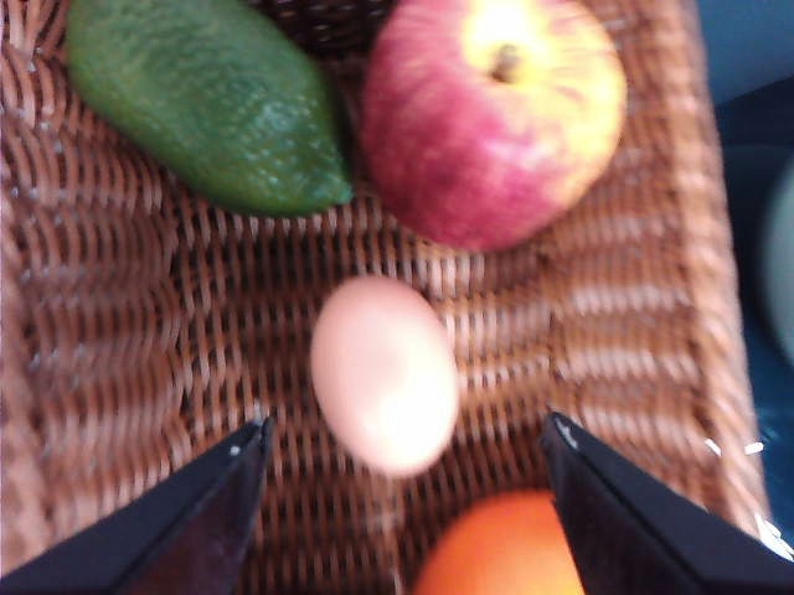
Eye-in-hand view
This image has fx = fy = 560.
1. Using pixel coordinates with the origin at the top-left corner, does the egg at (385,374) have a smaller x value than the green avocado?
No
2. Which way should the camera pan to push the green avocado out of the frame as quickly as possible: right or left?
Right
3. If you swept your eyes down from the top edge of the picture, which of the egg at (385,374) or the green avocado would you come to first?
The green avocado
